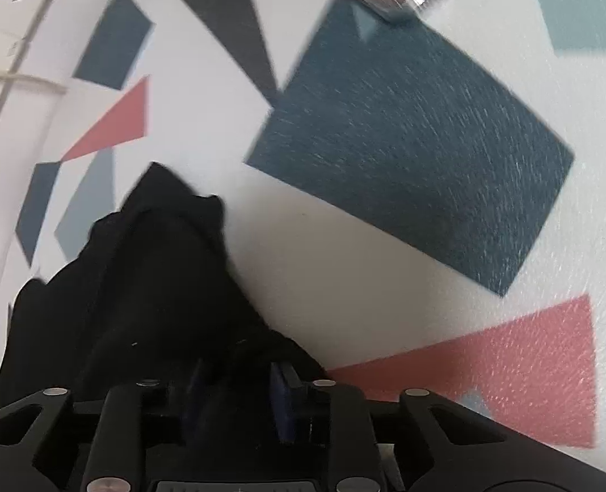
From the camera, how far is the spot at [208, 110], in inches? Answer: 9.5
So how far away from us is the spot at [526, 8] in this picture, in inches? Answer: 5.8
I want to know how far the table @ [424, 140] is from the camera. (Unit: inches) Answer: 6.7
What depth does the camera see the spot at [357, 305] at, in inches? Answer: 6.9
